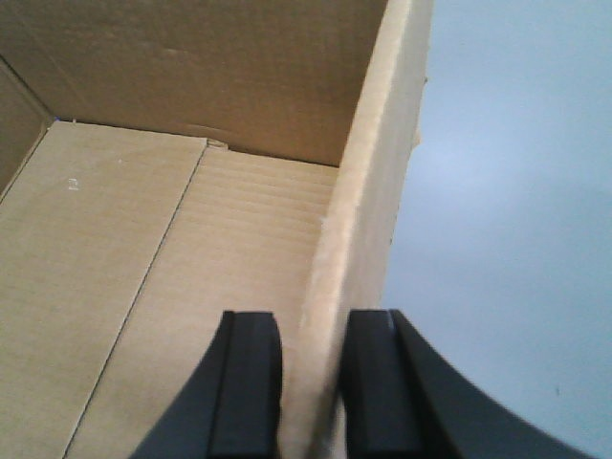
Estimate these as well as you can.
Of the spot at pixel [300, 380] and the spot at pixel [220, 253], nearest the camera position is the spot at pixel [300, 380].
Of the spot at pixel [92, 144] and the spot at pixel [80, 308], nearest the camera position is the spot at pixel [80, 308].
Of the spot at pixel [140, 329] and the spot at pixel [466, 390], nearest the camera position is the spot at pixel [466, 390].
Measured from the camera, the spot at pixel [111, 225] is 33.6 cm away.
